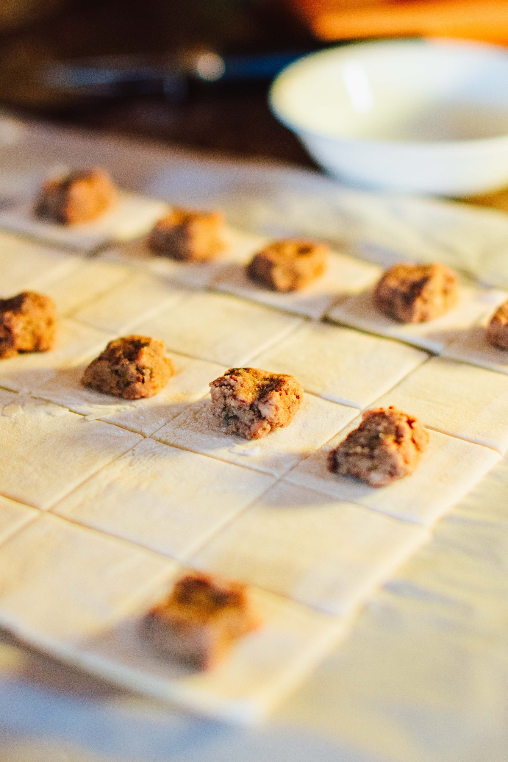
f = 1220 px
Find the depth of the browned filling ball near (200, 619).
29.3 centimeters, roughly.
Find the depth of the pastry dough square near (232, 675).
29.1 centimeters, roughly.
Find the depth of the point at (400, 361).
39.6 centimeters, roughly.
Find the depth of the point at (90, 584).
31.6 centimeters, roughly.
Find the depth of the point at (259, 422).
36.0 centimeters, roughly.
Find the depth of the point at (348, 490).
34.0 centimeters, roughly.
